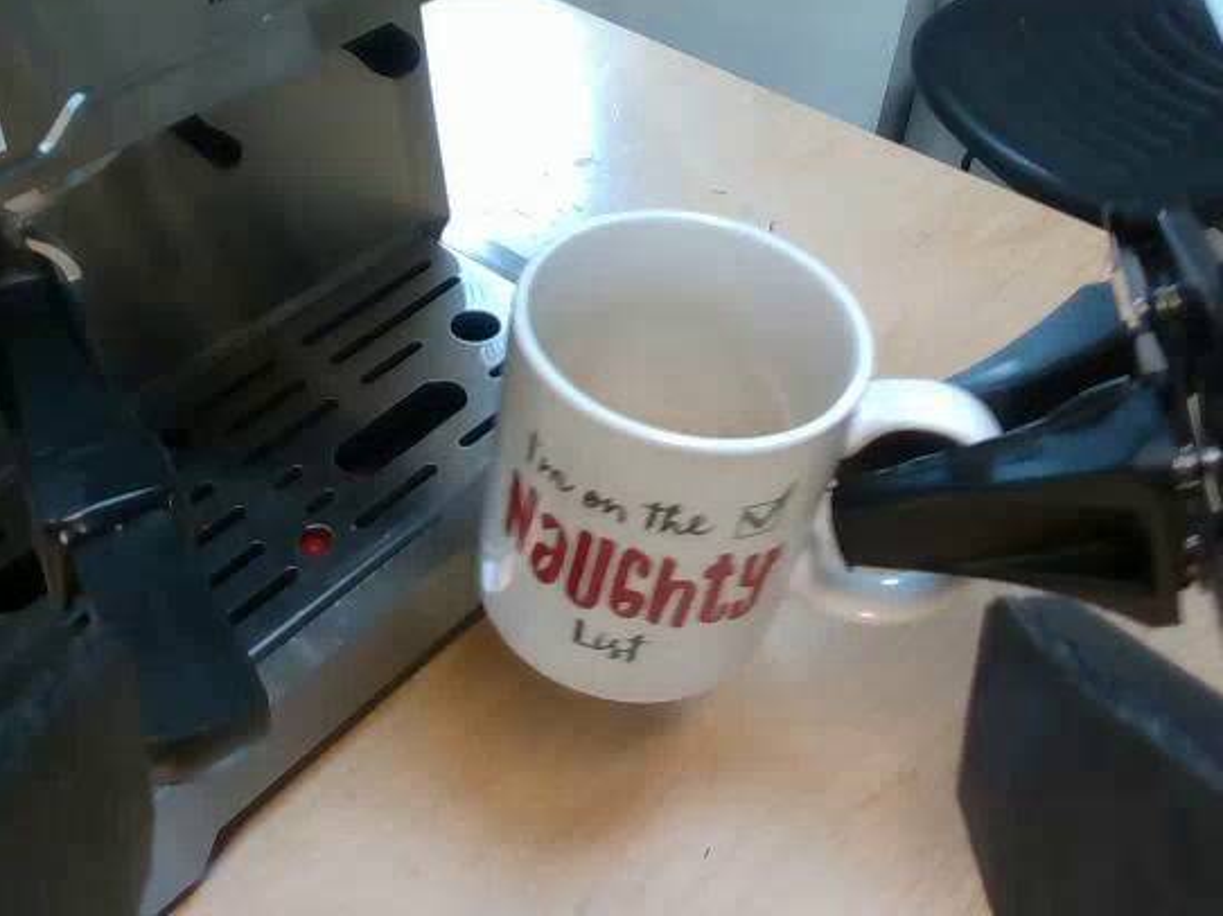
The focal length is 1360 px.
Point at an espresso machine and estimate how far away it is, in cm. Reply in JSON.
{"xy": [231, 37], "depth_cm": 28.2}
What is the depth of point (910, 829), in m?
0.416
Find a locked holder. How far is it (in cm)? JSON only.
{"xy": [84, 488], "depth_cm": 24.1}
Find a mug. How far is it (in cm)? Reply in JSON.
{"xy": [671, 454], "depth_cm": 28.2}
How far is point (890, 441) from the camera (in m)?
0.310
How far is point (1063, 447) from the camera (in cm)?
28.8
